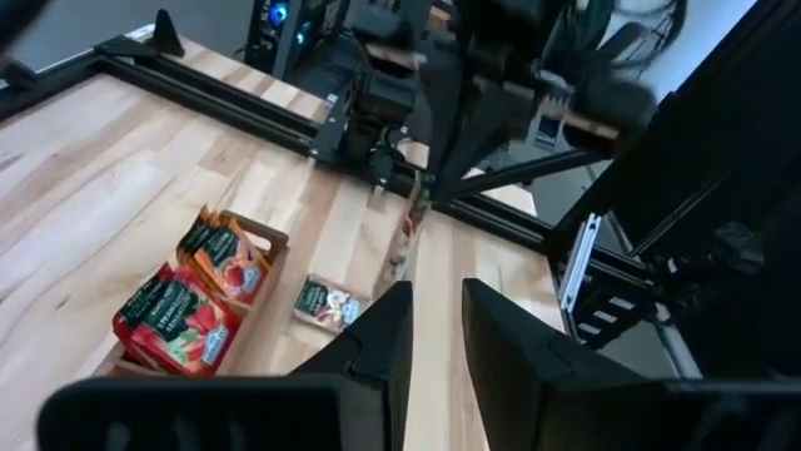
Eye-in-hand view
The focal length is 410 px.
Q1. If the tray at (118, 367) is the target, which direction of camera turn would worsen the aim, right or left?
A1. right

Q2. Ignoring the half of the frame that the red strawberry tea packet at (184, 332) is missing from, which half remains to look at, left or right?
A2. left

